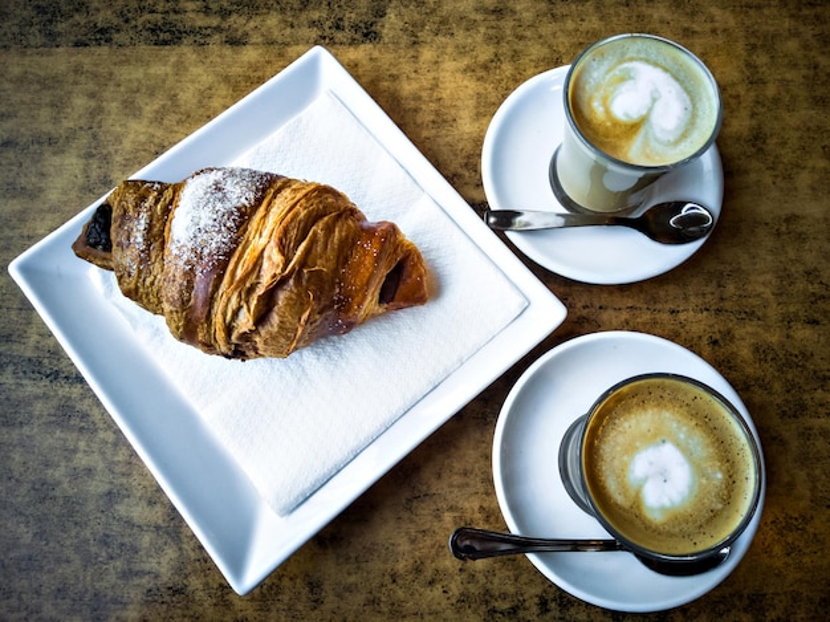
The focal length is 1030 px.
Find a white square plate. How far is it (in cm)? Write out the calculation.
Pixel: (165, 406)
Edges: (161, 486), (403, 135)
Span in the image = √((403 − 161)² + (486 − 135)²) = 426 px
True span ≈ 21.7 cm
Distance from the camera = focal length × true span / span in the image = 1030 × 21.7 / 426 = 52.5 cm
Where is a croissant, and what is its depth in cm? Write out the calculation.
Pixel: (252, 259)
Edges: (80, 238), (424, 283)
Span in the image = √((424 − 80)² + (283 − 238)²) = 347 px
True span ≈ 16.6 cm
Distance from the camera = focal length × true span / span in the image = 1030 × 16.6 / 347 = 49.3 cm
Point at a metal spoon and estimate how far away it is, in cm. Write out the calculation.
Pixel: (513, 545)
Edges: (450, 540), (723, 561)
Span in the image = √((723 − 450)² + (561 − 540)²) = 274 px
True span ≈ 13.0 cm
Distance from the camera = focal length × true span / span in the image = 1030 × 13.0 / 274 = 48.9 cm
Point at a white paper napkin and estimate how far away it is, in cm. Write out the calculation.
Pixel: (358, 364)
Edges: (255, 483), (414, 185)
Span in the image = √((414 − 255)² + (483 − 185)²) = 338 px
True span ≈ 17.2 cm
Distance from the camera = focal length × true span / span in the image = 1030 × 17.2 / 338 = 52.4 cm
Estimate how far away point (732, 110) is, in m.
0.582
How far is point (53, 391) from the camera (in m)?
0.564
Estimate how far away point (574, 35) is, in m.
0.596
